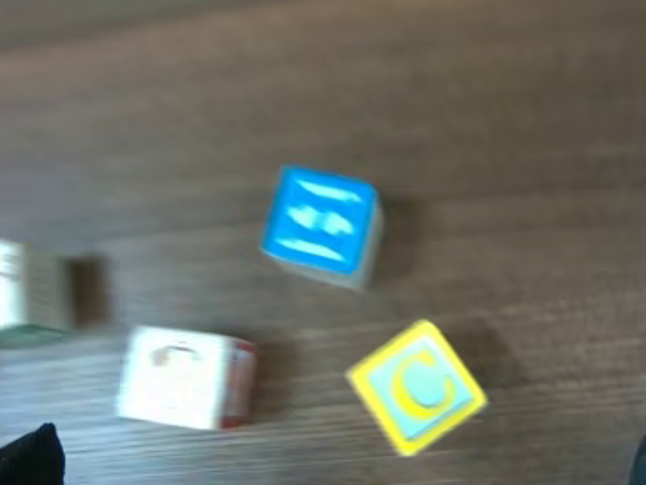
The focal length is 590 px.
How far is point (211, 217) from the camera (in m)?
0.230
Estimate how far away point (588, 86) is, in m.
0.223
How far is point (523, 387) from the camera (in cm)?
19.9
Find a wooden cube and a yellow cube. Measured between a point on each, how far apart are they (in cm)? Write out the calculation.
Wooden cube: pixel (189, 373), depth ≈ 18.4 cm
Yellow cube: pixel (414, 384), depth ≈ 17.4 cm
Gap across the image ≈ 6.9 cm
Depth gap = 18.4 - 17.4 = 1.0 cm
Straight-line distance = √(gap across the image² + depth gap²) = √(6.9² + 1.0²) = 7.0 cm
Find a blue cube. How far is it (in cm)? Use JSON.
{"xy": [325, 220], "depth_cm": 19.1}
